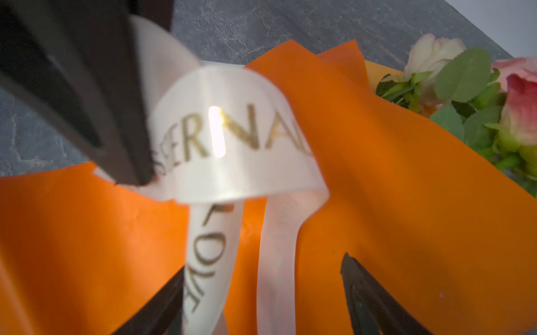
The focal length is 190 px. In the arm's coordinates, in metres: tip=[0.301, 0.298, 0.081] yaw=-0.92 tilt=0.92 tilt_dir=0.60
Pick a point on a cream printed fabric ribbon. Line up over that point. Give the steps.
Cream printed fabric ribbon: pixel (232, 152)
Going straight down, the gripper lands at: (265, 265)
Error right in the image ≈ -0.012 m
Error up in the image ≈ 0.023 m
Image right, in the arm's axes = (cos(yaw), sin(yaw)) = (cos(-0.92), sin(-0.92)) = (0.606, -0.796)
Image up, in the arm's axes = (-sin(yaw), cos(yaw)) = (0.796, 0.606)
Move = error right × image right + error up × image up = -0.012 × (0.606, -0.796) + 0.023 × (0.796, 0.606) = (0.011, 0.023) m
New position = tip + move = (0.301, 0.298) + (0.011, 0.023) = (0.312, 0.321) m
Length of the move = √(0.011² + 0.023²) = 0.025 m
Already lined up (within 0.02 m)? 0.025 ≥ 0.02, so no
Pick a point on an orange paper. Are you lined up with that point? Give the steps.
Orange paper: pixel (429, 217)
Going straight down, the gripper lands at: (265, 265)
Error right in the image ≈ 0.116 m
Error up in the image ≈ 0.027 m
Image right, in the arm's axes = (cos(yaw), sin(yaw)) = (cos(-0.92), sin(-0.92)) = (0.606, -0.796)
Image up, in the arm's axes = (-sin(yaw), cos(yaw)) = (0.796, 0.606)
Move = error right × image right + error up × image up = 0.116 × (0.606, -0.796) + 0.027 × (0.796, 0.606) = (0.092, -0.076) m
New position = tip + move = (0.301, 0.298) + (0.092, -0.076) = (0.393, 0.222) m
Length of the move = √(0.092² + (-0.076)²) = 0.119 m
Lined up (within 0.02 m)? 0.119 ≥ 0.02, so no
